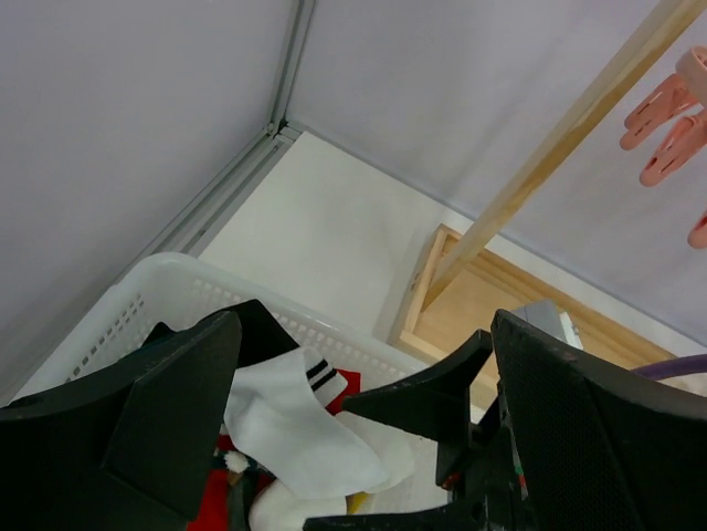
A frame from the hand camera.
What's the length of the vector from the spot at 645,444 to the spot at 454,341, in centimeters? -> 56 cm.
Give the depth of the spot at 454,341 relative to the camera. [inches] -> 24 in.
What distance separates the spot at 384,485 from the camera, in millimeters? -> 411 mm.
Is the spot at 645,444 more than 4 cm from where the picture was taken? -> Yes.
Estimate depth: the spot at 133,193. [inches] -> 19 in.
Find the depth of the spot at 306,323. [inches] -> 17 in.
